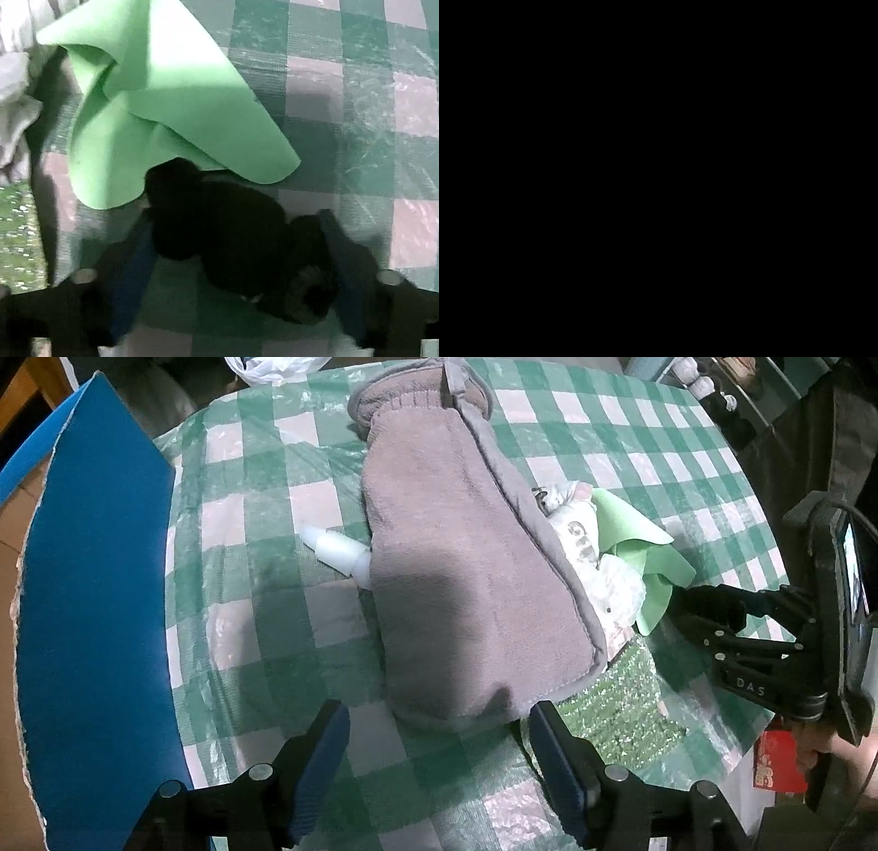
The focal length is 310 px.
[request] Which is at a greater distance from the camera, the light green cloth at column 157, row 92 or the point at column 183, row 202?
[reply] Seen from the camera, of the light green cloth at column 157, row 92 and the point at column 183, row 202 the further one is the light green cloth at column 157, row 92.
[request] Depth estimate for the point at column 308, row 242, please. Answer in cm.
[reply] Along the camera's viewing axis, the point at column 308, row 242 is 9.9 cm out.
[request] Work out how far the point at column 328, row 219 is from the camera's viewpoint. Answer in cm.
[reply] The z-distance from the camera to the point at column 328, row 219 is 10.5 cm.
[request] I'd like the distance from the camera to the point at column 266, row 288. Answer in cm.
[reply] The point at column 266, row 288 sits 10.2 cm from the camera.
